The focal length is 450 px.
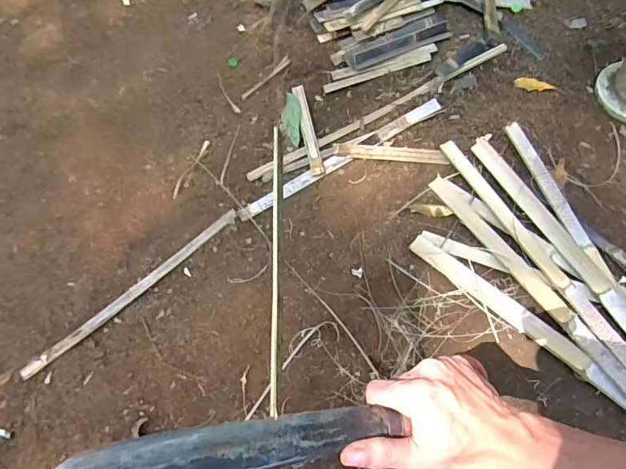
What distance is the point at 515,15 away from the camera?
1.20 metres

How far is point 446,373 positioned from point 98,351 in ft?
2.52

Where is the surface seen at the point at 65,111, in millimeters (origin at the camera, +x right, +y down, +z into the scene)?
(-608, -307, 1308)

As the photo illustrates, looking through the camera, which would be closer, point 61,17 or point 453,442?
point 453,442

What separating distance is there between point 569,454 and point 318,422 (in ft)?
0.63

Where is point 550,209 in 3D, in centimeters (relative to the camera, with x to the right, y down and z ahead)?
(47.2, -4.9, 83.2)

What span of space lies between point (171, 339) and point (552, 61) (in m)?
1.13

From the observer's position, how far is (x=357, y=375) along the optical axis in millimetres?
782

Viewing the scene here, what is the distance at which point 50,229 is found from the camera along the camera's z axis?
3.601 ft

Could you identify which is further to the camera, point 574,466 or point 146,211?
point 146,211

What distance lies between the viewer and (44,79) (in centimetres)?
138.7

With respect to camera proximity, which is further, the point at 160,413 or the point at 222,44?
the point at 222,44

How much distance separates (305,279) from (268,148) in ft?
1.08

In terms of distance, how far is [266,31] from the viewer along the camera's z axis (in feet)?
3.96

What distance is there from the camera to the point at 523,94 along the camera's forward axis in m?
1.05

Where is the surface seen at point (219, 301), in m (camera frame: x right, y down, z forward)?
(-0.171, 0.131, 0.912)

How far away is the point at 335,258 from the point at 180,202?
0.37 meters

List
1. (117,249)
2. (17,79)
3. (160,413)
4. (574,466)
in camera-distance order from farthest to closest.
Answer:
1. (17,79)
2. (117,249)
3. (160,413)
4. (574,466)

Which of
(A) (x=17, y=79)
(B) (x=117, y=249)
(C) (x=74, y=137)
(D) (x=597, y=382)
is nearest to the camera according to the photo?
(D) (x=597, y=382)

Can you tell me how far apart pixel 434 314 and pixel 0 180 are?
41.53 inches

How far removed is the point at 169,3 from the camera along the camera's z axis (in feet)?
4.79

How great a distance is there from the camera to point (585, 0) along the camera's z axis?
1246mm

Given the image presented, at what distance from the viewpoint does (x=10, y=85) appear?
1408mm
